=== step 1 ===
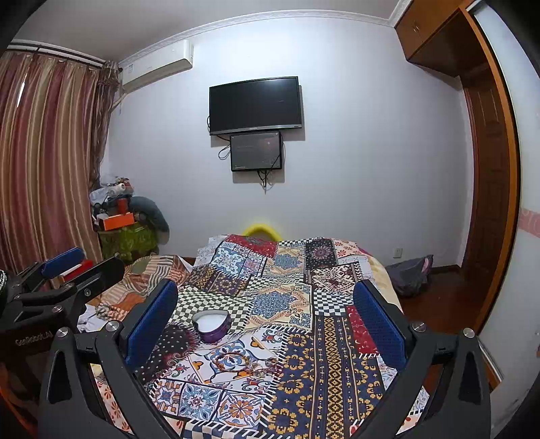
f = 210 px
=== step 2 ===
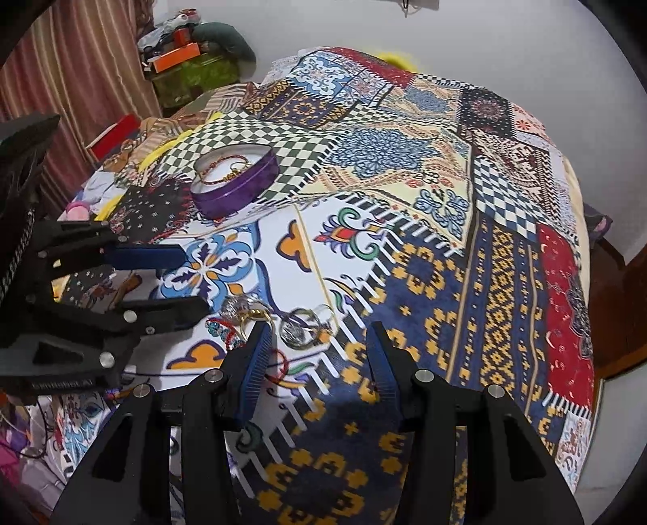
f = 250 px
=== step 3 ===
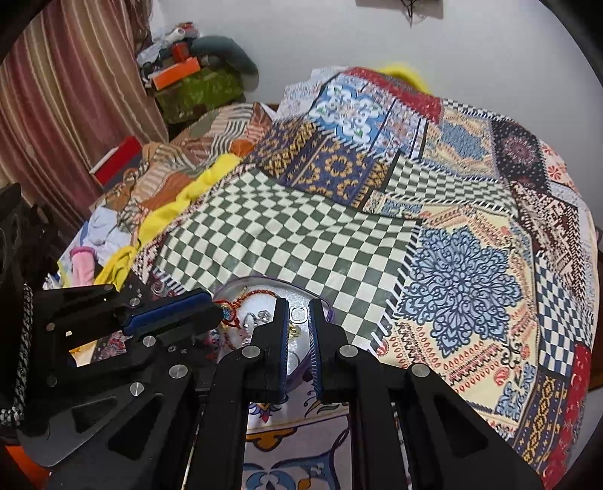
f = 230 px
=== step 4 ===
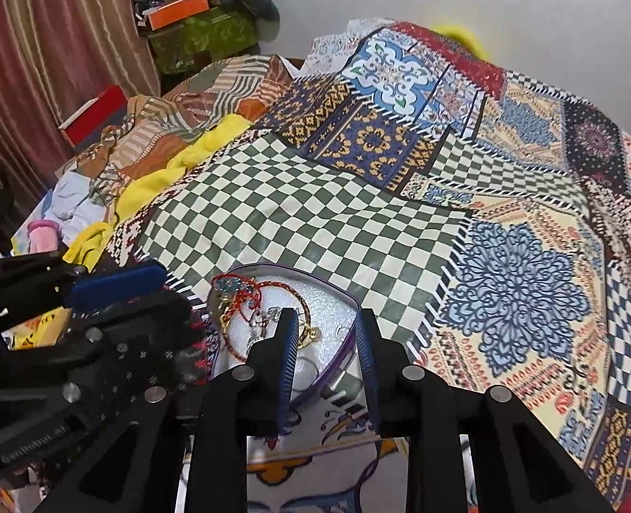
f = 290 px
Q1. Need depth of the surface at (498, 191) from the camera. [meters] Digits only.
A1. 0.256

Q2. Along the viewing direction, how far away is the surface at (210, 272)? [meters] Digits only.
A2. 0.224

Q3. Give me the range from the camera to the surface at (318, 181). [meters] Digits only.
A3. 0.271

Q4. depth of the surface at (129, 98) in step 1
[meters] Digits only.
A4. 1.605

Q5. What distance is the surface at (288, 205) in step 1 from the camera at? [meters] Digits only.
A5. 1.616

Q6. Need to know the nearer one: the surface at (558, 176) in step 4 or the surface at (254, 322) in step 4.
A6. surface at (254, 322) in step 4

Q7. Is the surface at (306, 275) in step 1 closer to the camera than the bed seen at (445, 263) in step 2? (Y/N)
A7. N.

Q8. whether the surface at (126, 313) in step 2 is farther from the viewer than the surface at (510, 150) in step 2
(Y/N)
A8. N.

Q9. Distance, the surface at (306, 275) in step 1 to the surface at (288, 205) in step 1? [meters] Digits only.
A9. 0.948

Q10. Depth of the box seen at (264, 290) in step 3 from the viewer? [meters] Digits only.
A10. 0.193

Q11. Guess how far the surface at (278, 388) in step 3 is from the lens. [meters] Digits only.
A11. 0.065

